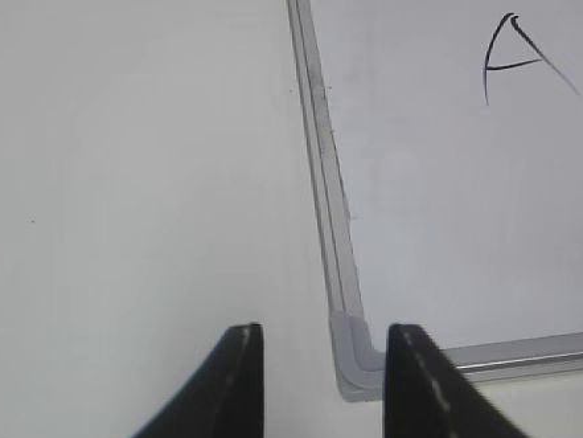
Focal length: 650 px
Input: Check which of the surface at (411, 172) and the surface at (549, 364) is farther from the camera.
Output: the surface at (411, 172)
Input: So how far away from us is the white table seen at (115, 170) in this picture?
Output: 46.9 cm
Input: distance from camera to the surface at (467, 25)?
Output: 52.0 cm
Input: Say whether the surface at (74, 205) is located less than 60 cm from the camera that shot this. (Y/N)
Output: Y
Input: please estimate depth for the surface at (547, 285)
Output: 37.5 cm
